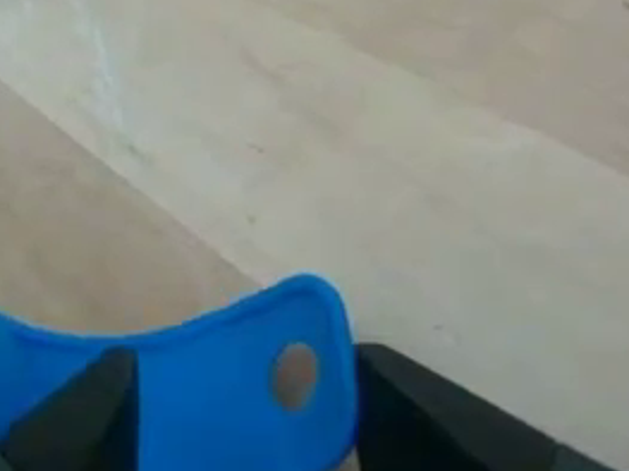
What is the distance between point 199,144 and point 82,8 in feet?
0.191

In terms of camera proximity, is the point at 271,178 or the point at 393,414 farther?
the point at 271,178

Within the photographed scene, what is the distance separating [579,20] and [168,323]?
0.086 m

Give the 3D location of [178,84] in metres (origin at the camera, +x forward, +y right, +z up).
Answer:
(0.162, -0.029, 0.032)

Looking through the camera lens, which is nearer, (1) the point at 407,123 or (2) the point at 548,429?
(2) the point at 548,429

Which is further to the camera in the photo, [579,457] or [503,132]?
[503,132]

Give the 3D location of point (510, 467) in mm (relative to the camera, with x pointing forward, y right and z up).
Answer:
(73, 17, -21)

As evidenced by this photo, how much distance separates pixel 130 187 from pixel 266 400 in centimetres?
5.9

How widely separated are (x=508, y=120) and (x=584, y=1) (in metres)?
0.024

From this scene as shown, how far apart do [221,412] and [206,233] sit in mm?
37

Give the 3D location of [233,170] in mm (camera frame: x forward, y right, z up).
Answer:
(148, -16, 12)

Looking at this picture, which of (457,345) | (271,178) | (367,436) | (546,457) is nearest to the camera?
(546,457)

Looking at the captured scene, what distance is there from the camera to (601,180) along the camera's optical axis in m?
0.125

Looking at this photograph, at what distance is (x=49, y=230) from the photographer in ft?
0.523

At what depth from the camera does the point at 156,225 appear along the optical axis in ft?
0.491

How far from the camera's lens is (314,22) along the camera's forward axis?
15.5 centimetres

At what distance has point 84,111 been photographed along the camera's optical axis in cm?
16.9

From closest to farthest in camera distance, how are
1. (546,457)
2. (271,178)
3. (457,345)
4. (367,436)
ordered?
(546,457) < (367,436) < (457,345) < (271,178)

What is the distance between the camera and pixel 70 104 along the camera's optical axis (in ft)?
0.564

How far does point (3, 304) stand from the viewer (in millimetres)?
156

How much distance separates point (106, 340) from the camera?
140 mm

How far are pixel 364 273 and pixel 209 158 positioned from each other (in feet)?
0.135

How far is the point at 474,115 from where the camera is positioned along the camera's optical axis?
136mm
